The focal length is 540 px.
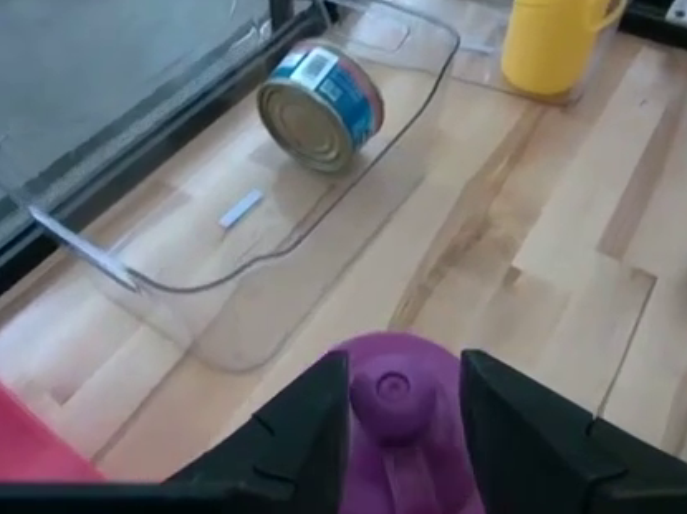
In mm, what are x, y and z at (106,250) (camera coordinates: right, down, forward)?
(-166, -4, 380)

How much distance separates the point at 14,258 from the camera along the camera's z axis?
0.362 metres

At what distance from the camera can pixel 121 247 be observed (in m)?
0.382

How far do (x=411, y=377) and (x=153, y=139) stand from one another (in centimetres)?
37.7

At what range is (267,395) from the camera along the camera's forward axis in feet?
1.019

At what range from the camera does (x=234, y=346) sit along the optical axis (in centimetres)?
33.1

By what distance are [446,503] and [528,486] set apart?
0.040 m

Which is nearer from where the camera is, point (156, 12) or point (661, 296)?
point (661, 296)

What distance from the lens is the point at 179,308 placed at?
0.349m

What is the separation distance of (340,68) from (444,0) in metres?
0.274

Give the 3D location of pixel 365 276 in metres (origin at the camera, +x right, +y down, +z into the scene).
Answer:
(0.015, 0.014, 0.358)

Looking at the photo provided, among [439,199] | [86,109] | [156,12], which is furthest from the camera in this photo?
[156,12]

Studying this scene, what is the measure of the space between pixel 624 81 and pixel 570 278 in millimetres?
235

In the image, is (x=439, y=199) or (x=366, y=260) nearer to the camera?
(x=366, y=260)

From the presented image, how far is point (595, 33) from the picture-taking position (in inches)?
16.38

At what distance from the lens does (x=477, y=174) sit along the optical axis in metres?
0.412

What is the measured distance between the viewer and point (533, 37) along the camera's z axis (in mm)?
425

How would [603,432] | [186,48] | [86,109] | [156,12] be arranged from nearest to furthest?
1. [603,432]
2. [86,109]
3. [186,48]
4. [156,12]

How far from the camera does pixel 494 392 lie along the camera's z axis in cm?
8.5

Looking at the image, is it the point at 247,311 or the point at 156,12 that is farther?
the point at 156,12

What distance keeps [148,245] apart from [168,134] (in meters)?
0.101

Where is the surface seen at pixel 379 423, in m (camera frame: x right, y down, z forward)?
(0.007, 0.034, 0.107)

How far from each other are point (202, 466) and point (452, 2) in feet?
1.953
